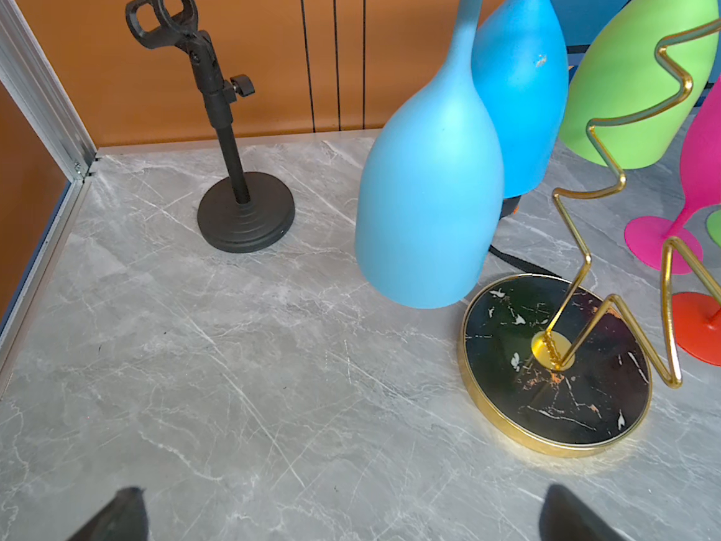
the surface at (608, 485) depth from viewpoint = 32.3 cm
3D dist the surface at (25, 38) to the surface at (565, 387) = 66.7 cm
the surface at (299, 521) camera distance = 30.8 cm
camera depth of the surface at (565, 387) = 34.7 cm
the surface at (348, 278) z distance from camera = 43.5 cm
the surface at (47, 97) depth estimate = 51.4 cm
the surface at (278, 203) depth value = 47.7 cm
